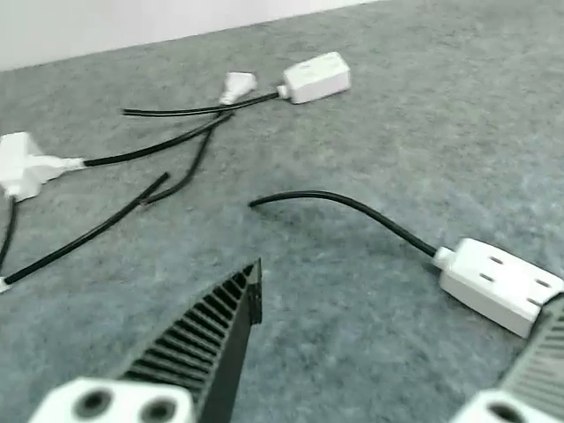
Input: I'm checking: the loose white plug at x=236, y=86 further than 0.2 metres from the camera? Answer yes or no.
Output: Yes.
Input: I'd like the distance from the camera to the grey carpet at x=423, y=142. (Unit: m) Roughly is fine. Leave out the unit.
Output: 0.28
Input: Where along the depth axis is the white socket block at x=498, y=284, counting from the camera in m? Roughly is fine. Leave out the unit.
Output: 0.19
